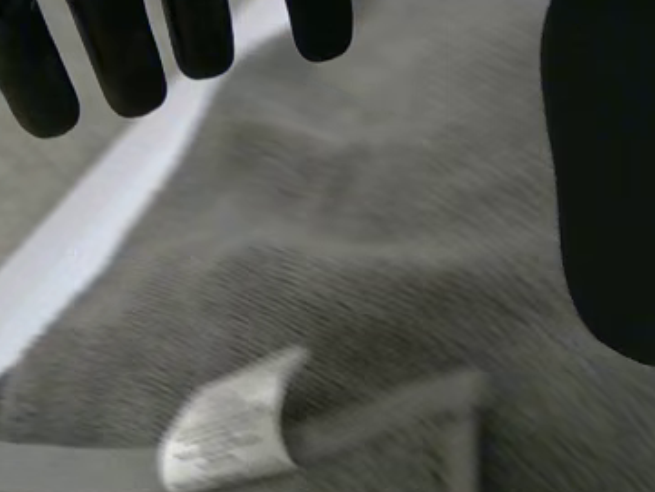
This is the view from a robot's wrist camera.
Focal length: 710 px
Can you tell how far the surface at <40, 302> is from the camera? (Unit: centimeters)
Close to 56.0 cm.
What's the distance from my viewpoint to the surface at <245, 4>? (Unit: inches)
Estimated at 33.2 in.
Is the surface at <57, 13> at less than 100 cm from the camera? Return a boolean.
True
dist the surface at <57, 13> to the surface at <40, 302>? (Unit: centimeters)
approx 31.9 cm
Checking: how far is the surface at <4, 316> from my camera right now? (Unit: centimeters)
About 58.5 cm.
